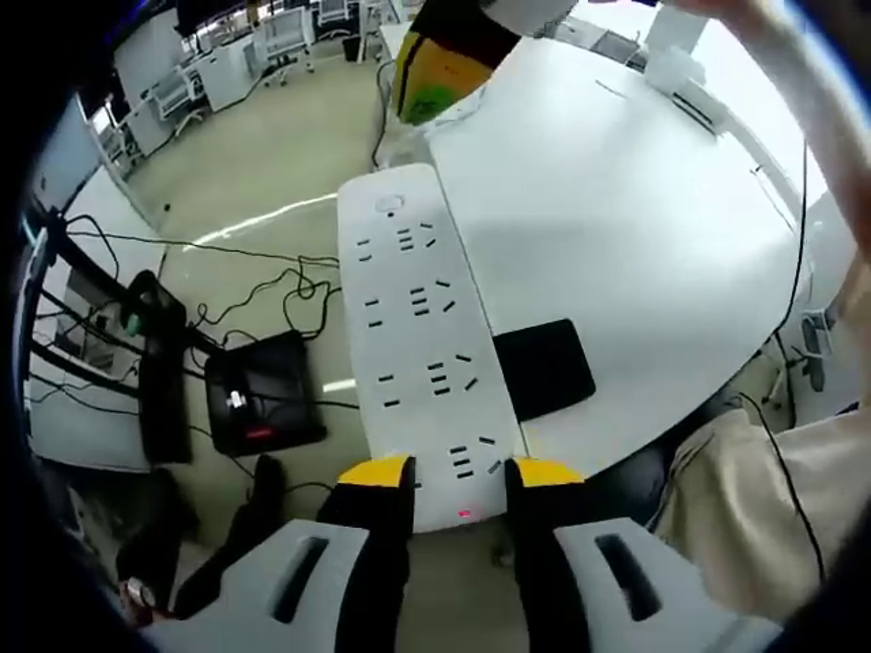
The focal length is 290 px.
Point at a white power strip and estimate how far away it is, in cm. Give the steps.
Location: (415, 347)
Edges: (352, 368), (489, 328)
Apparent size = √((489 − 352)² + (368 − 328)²) = 143 px
Actual size ≈ 7.4 cm
Distance = focal length × actual size / apparent size = 290 × 7.4 / 143 = 15.0 cm
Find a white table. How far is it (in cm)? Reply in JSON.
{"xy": [640, 231], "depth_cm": 21.4}
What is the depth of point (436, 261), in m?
0.16
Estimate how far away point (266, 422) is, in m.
0.73
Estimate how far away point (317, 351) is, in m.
0.89
